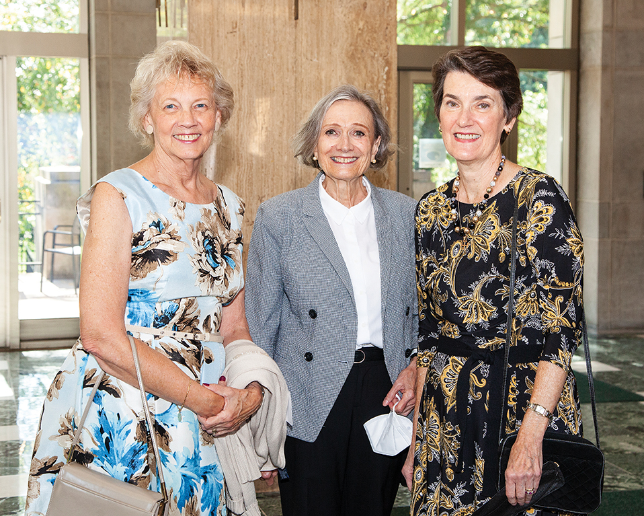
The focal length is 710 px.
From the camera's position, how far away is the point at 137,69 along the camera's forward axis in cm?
215

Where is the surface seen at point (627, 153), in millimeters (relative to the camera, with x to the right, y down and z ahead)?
(3594, -1226, 8336)

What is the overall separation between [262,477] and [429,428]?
593 millimetres

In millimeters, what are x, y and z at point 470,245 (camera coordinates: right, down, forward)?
(426, -37, 2037)

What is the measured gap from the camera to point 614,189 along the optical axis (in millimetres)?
8336

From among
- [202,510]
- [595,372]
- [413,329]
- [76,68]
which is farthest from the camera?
[76,68]

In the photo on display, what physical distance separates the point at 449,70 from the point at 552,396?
3.23 ft

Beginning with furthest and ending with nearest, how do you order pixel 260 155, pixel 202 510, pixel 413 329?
pixel 260 155 → pixel 413 329 → pixel 202 510

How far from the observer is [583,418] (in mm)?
5383

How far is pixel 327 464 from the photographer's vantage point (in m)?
2.41

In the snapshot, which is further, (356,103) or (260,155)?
(260,155)

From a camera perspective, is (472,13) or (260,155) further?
(472,13)

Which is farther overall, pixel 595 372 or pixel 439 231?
pixel 595 372

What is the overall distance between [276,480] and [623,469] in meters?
2.08

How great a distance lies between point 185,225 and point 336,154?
708 millimetres

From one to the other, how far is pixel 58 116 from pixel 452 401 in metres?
6.89

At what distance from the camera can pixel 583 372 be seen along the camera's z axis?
678cm

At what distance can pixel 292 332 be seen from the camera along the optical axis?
96.2 inches

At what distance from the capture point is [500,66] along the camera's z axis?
2.05 metres

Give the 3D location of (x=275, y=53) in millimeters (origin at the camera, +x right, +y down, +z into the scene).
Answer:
(-236, -1046, 3629)

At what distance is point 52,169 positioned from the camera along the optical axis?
7.82 m

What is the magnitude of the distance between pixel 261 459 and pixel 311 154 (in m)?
1.09

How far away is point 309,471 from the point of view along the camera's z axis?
241 centimetres
